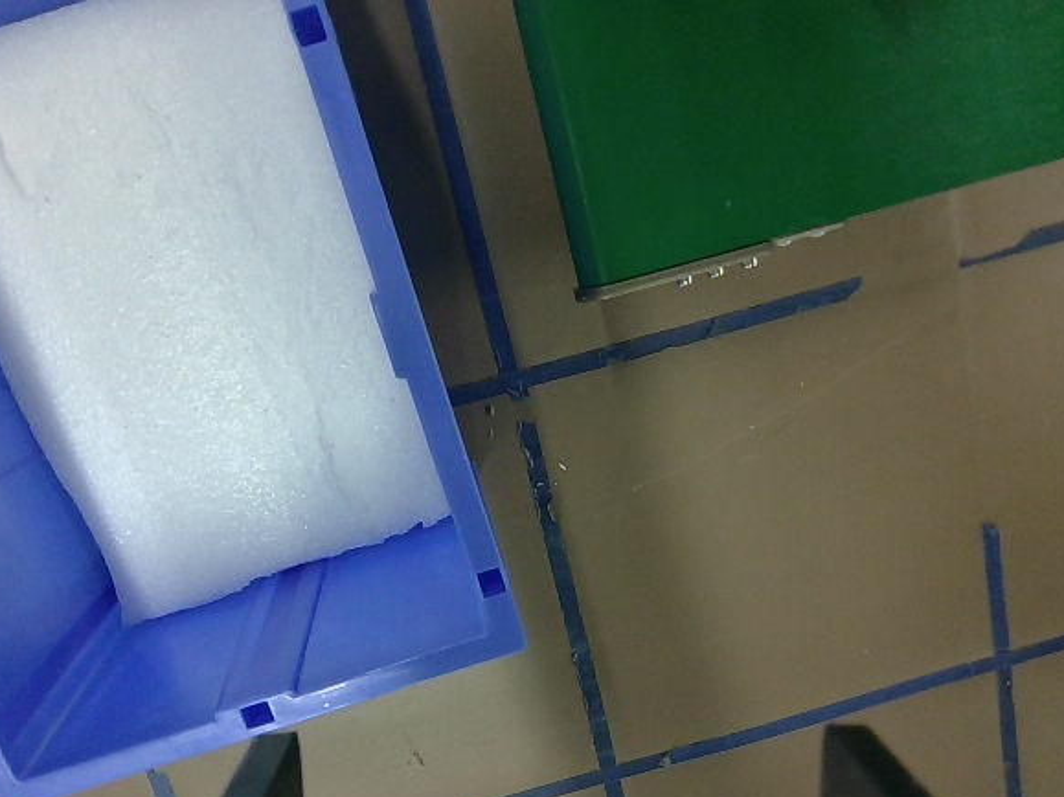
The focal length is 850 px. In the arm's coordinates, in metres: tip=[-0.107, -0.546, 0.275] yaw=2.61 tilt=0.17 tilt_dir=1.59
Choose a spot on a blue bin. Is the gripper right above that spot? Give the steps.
Blue bin: pixel (65, 698)
Going straight down, the gripper lands at: (486, 508)
Gap right in the picture ~ -0.168 m
Gap up in the picture ~ -0.089 m
Picture right, in the arm's axes = (cos(yaw), sin(yaw)) = (cos(2.61), sin(2.61)) = (-0.862, 0.507)
Picture up, in the arm's axes = (-sin(yaw), cos(yaw)) = (-0.507, -0.862)
Move = gap right * picture right + gap up * picture up = -0.168 * (-0.862, 0.507) + (-0.089) * (-0.507, -0.862) = (0.190, -0.008) m
New position = tip + move = (-0.107, -0.546) + (0.190, -0.008) = (0.083, -0.554) m
Distance to move = sqrt(0.190**2 + (-0.008)**2) = 0.190 m
Lined up (within 0.02 m)? 0.190 >= 0.02, so no
